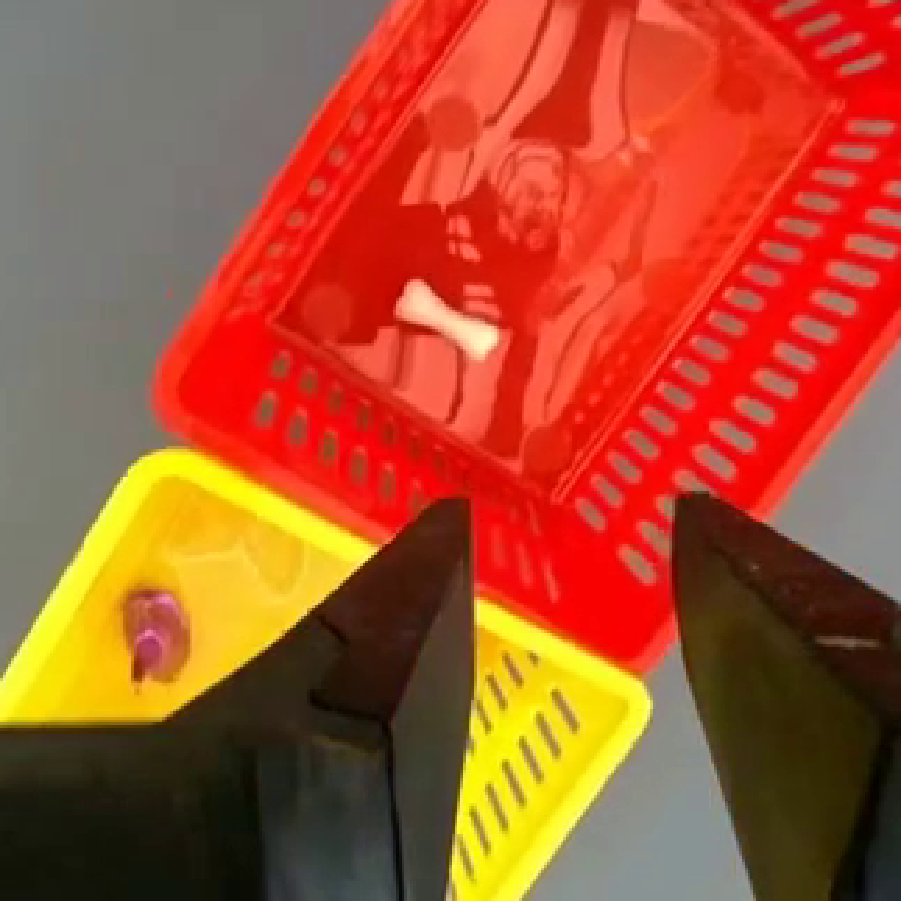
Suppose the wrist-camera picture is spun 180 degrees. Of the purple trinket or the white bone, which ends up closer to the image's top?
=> the purple trinket
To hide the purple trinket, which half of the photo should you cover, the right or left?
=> left
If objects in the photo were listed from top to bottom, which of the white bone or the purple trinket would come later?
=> the purple trinket
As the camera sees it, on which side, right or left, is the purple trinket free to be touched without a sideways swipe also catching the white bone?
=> left
